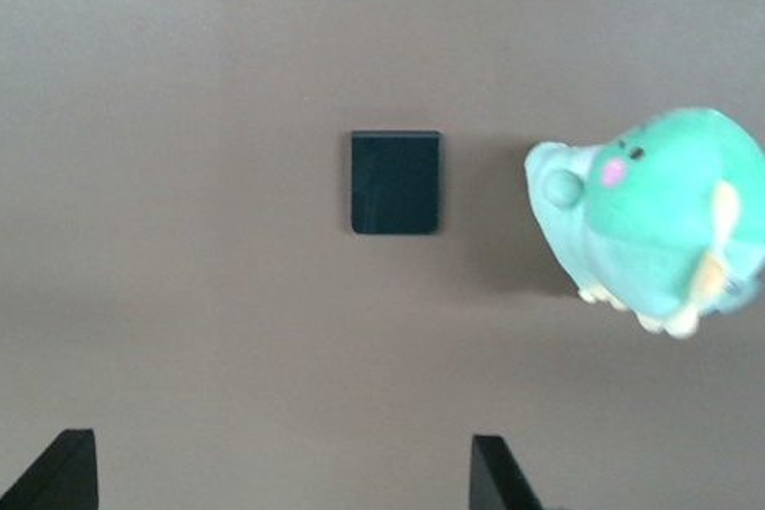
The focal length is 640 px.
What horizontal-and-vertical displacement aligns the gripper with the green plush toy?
right: 7.7 inches / up: 1.5 inches
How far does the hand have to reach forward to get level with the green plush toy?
about 7.6 inches
